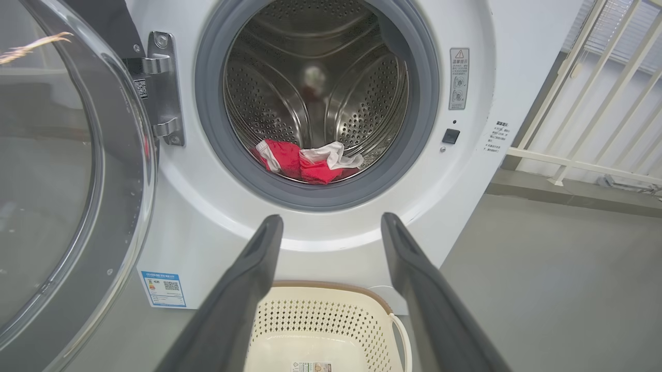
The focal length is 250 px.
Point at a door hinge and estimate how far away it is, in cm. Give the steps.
Pixel: (155, 68)
Opposite edges: (149, 35), (161, 137)
Size in the image = √((161 − 149)² + (137 − 35)²) = 103 px
Physical size ≈ 11.1 cm
Depth = focal length × physical size ÷ size in the image = 250 × 11.1 ÷ 103 = 26.9 cm
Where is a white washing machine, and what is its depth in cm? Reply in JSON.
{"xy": [463, 60], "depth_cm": 32.4}
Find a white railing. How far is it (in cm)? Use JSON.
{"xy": [582, 128], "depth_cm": 123.0}
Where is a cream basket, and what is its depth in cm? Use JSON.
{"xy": [322, 323], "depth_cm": 56.5}
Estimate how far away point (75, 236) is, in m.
0.224
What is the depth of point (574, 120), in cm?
121.2
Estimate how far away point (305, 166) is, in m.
0.439
